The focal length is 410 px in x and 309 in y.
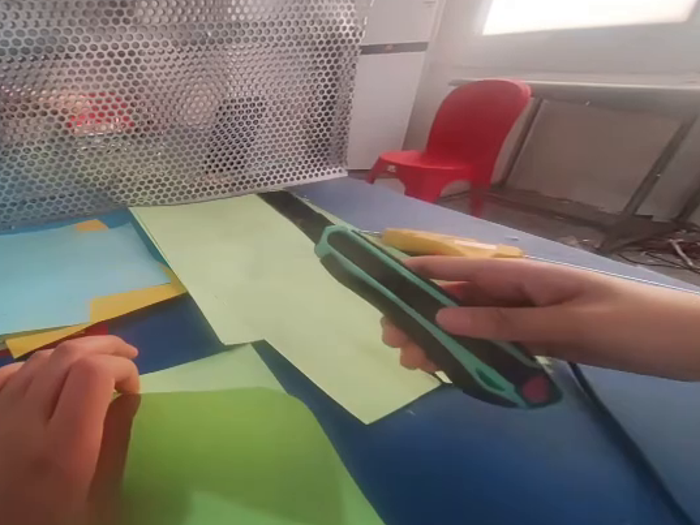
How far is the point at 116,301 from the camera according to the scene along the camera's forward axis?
0.285 metres

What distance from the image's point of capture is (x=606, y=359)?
227 millimetres

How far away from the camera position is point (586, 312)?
0.727 feet

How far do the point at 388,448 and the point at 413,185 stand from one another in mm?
2062

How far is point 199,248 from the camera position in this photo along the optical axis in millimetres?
376

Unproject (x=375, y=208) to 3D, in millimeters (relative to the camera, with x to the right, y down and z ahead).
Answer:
(28, -88, 550)

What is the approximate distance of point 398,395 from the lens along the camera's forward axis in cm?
27.0

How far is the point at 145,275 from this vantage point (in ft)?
1.064

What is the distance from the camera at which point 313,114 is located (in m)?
0.579

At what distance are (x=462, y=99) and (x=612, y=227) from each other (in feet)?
3.160

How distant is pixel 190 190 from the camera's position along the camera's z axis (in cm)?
50.7

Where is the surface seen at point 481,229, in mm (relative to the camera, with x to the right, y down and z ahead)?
(125, -50, 512)

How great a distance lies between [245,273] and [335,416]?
0.160m

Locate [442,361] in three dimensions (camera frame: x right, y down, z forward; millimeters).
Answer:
(40, 64, 250)

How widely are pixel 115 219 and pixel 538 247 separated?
42.9 cm

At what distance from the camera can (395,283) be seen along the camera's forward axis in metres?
0.247
